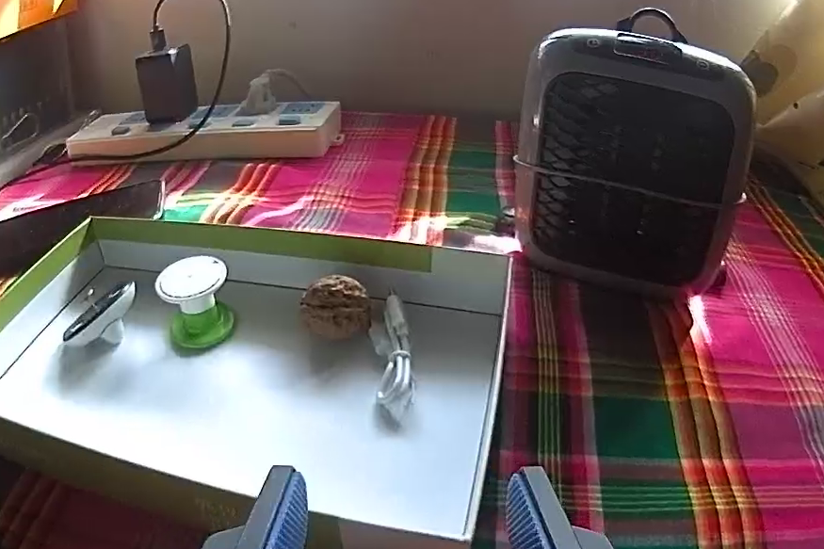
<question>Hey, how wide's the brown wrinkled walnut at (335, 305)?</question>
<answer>3.1 centimetres</answer>
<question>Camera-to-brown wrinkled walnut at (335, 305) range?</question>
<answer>25.4 centimetres</answer>
